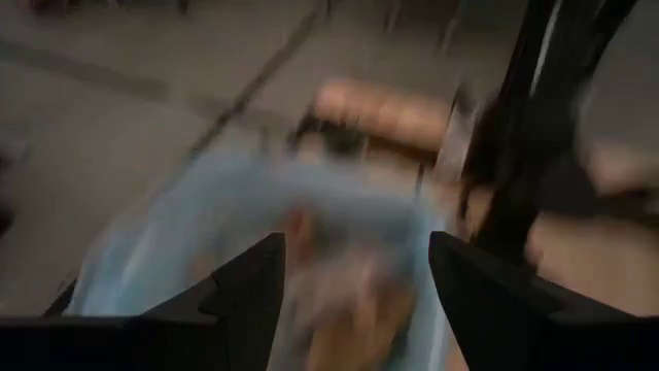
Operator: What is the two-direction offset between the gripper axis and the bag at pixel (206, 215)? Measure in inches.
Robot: You'd move 5.1 in left and 3.0 in down.
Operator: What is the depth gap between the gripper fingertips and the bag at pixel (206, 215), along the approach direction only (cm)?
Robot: 19.0 cm from the fingertips.
